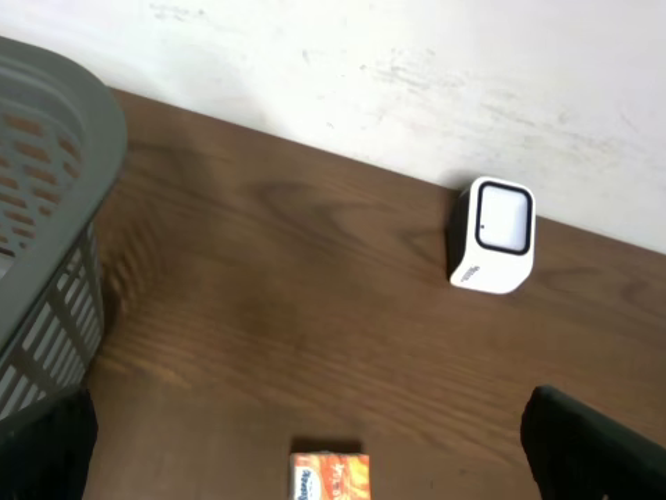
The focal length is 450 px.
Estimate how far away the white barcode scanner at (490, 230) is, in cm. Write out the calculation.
Actual size ≈ 14.0 cm
Endpoints: (487, 291), (494, 178)
Apparent size = sqrt((494 - 487)^2 + (291 - 178)^2) = 113 px
Distance = focal length * actual size / apparent size = 450 * 14.0 / 113 = 55.8 cm
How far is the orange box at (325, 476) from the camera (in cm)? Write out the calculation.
Actual size ≈ 7.1 cm
Endpoints: (292, 476), (368, 476)
Apparent size = 368 - 292 = 76 px
Distance = focal length * actual size / apparent size = 450 * 7.1 / 76 = 42.0 cm
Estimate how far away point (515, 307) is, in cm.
57.2
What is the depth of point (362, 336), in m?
0.510
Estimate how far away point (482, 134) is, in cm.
56.1
